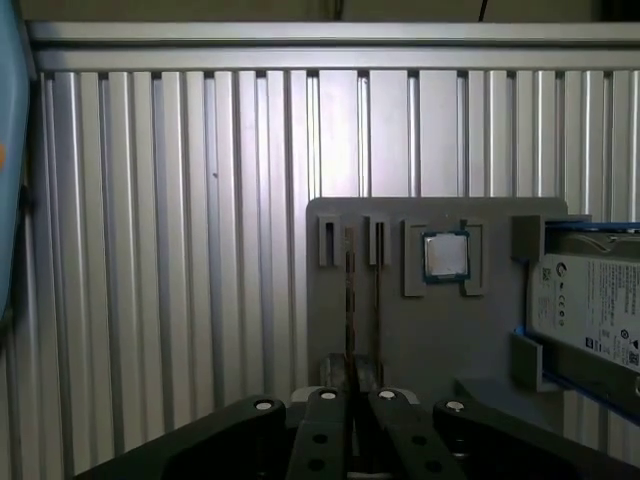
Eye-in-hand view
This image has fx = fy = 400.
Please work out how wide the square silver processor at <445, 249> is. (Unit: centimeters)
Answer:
3.4
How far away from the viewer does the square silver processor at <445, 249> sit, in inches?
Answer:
11.5
